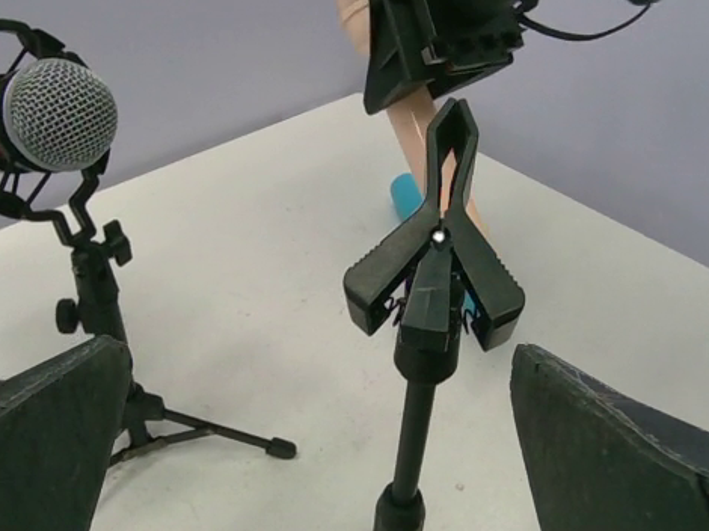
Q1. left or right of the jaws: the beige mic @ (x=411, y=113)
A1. right

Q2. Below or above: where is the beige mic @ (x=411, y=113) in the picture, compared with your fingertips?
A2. above

